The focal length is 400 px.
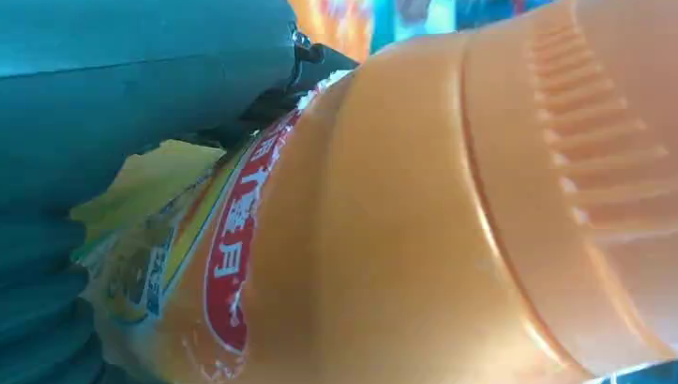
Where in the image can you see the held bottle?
[452,227]

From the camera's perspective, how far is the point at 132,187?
33.1 centimetres

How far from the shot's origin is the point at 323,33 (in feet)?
1.454

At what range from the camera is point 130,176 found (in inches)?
12.95

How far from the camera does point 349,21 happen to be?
0.498 meters
